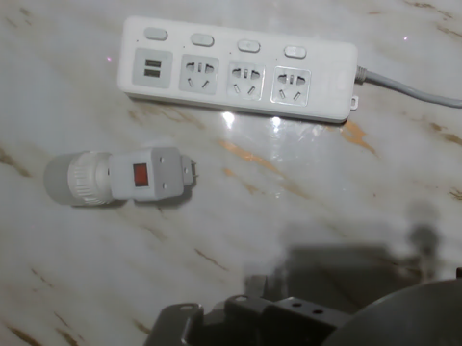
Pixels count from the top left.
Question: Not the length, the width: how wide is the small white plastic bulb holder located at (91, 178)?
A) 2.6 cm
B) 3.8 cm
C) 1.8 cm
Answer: B) 3.8 cm

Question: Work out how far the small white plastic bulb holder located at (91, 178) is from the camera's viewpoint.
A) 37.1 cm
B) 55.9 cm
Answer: A) 37.1 cm

